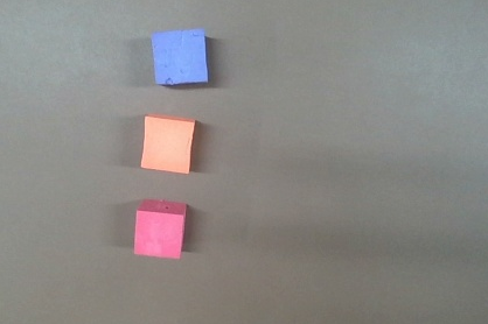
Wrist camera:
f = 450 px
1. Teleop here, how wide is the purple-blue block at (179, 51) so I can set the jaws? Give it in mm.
60 millimeters.
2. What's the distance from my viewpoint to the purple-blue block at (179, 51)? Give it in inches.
20.6 inches.
